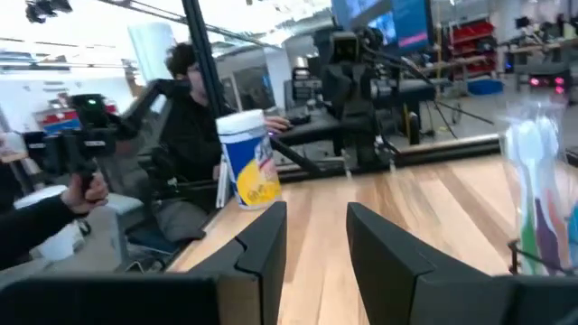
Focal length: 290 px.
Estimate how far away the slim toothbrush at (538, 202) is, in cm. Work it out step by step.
Actual size ≈ 10.5 cm
Endpoints: (526, 121), (547, 262)
Size in pixels = √((547 - 526)² + (262 - 121)²) = 143 px
Depth = focal length × actual size / size in pixels = 290 × 10.5 / 143 = 21.3 cm
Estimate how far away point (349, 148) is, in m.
0.826
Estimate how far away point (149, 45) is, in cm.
428.3
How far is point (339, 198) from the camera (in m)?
0.630
